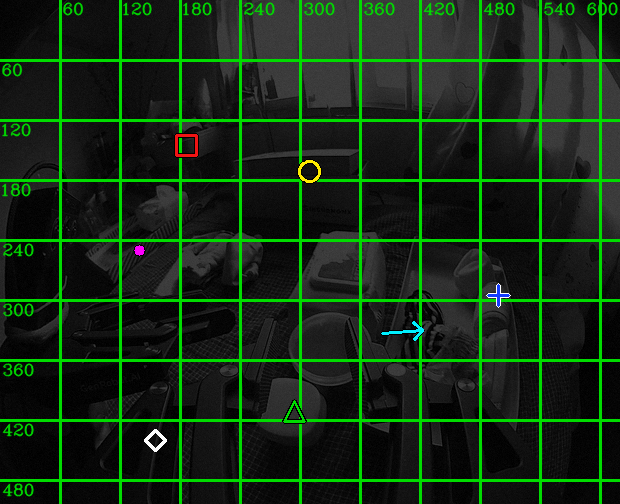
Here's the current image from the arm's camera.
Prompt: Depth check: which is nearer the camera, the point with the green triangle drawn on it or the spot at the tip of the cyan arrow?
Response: The point with the green triangle drawn on it.

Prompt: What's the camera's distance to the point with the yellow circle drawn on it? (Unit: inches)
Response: 16.0 inches.

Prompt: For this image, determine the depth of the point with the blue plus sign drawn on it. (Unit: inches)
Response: 8.5 inches.

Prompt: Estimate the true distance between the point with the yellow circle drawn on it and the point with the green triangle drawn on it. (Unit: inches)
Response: 14.7 inches.

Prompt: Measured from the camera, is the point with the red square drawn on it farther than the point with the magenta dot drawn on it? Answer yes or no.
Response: Yes.

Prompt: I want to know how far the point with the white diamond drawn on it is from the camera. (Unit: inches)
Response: 1.6 inches.

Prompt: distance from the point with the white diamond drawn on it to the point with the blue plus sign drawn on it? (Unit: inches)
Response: 12.5 inches.

